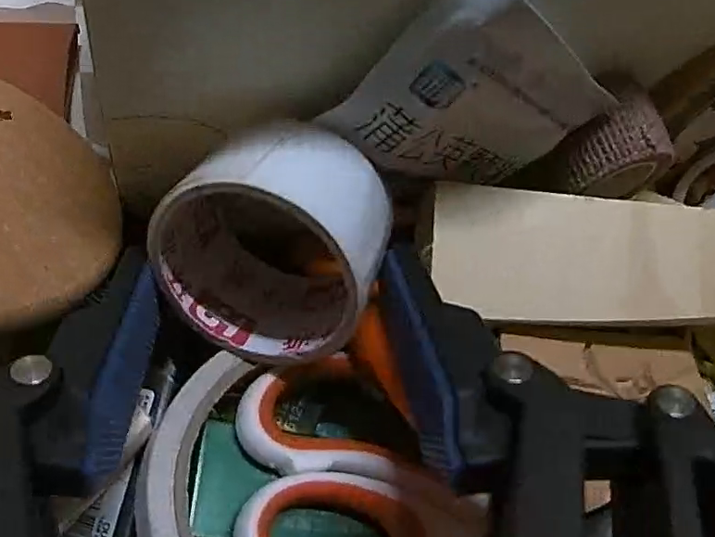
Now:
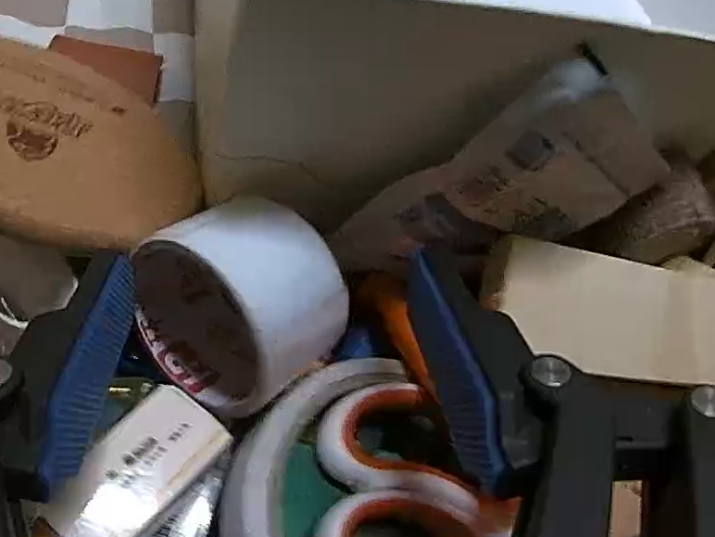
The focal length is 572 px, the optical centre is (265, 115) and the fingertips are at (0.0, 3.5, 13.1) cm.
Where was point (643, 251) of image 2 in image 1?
[600, 189]
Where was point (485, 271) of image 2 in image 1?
[418, 226]
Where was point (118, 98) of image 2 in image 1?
[3, 100]
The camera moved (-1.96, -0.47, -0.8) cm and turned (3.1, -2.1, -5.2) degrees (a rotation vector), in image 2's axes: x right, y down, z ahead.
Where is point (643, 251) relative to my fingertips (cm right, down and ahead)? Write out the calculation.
Same point in image 1: (600, 189)
Lens distortion: too large to triangulate
Depth ~ 13.6 cm
Right of the camera ~ 11.0 cm
Down from the camera ~ 4.0 cm
From the fingertips = (right, down, depth) - fingertips = (11.0, 4.0, 13.6) - (0.0, 3.5, 13.1) = (11.0, 0.5, 0.5) cm
Between the fingers? no
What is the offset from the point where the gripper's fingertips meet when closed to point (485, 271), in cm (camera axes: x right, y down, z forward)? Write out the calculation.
Same point in image 1: (418, 226)
Lens distortion: too large to triangulate
Depth ~ 14.0 cm
Right of the camera ~ 5.9 cm
Down from the camera ~ 4.1 cm
From the fingertips = (right, down, depth) - fingertips = (5.9, 4.1, 14.0) - (0.0, 3.5, 13.1) = (5.9, 0.6, 0.9) cm
Between the fingers? no
